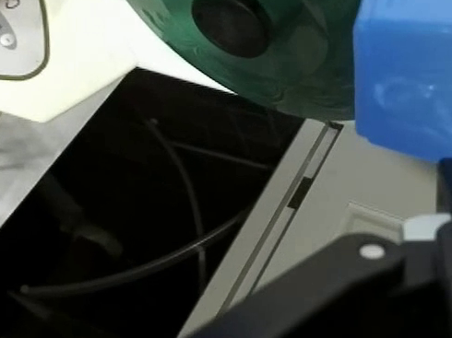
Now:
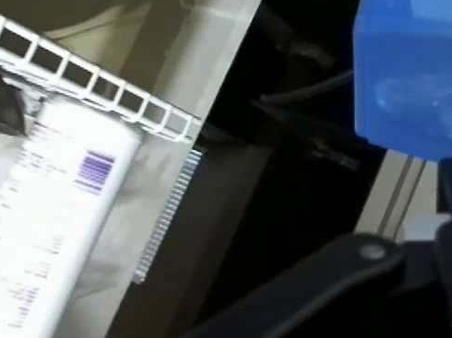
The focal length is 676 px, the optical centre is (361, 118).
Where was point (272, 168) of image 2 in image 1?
out of view
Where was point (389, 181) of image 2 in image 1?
out of view
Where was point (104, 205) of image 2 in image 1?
out of view
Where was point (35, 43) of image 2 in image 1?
out of view
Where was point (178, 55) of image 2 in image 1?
out of view
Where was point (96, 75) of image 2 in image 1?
out of view
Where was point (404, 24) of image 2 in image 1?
moved
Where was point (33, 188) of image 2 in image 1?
out of view
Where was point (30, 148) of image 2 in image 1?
out of view
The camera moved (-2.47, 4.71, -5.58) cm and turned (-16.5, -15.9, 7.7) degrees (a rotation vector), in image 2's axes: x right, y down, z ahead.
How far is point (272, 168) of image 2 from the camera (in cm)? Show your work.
In image 1: out of view, so can't triangulate
Depth ~ 341.8 cm
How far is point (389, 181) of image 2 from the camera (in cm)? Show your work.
In image 1: out of view, so can't triangulate
Depth ~ 171.6 cm
